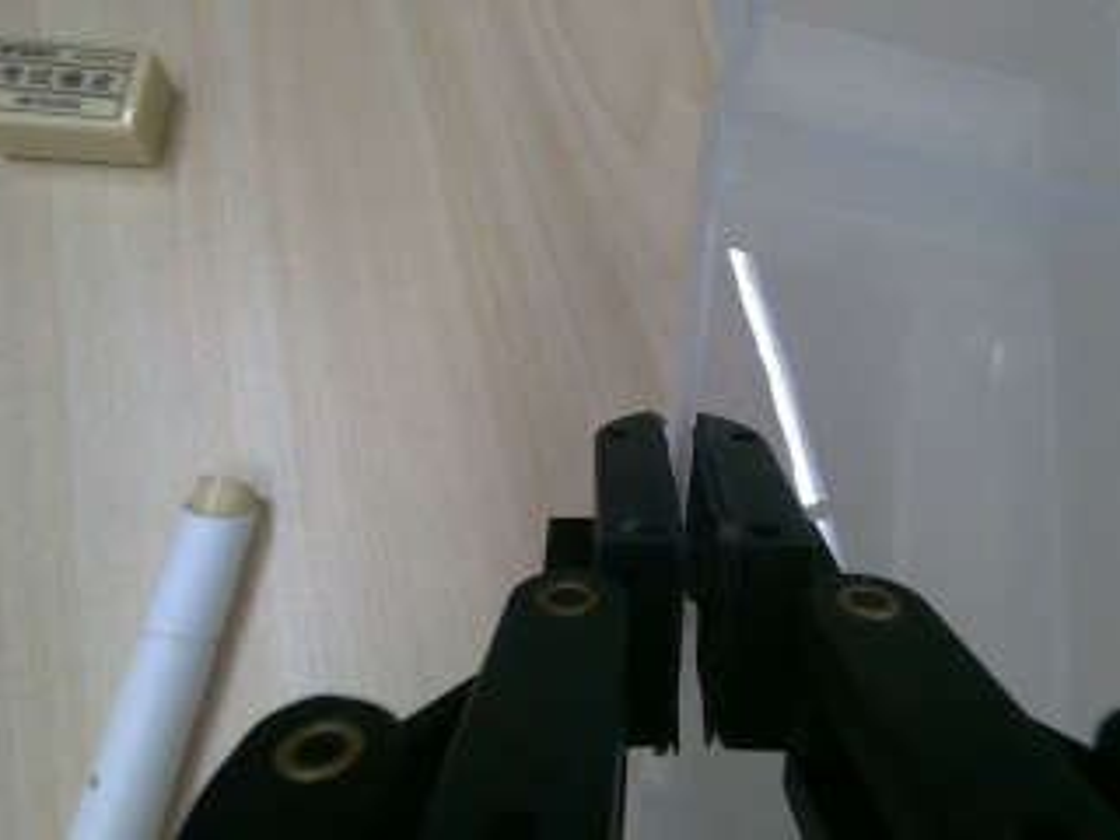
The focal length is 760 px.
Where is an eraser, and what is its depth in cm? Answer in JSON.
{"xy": [71, 103], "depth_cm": 15.5}
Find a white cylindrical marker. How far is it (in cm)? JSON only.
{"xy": [131, 778], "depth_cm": 12.1}
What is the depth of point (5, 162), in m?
0.163
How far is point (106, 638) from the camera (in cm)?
13.6
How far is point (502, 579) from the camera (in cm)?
14.9
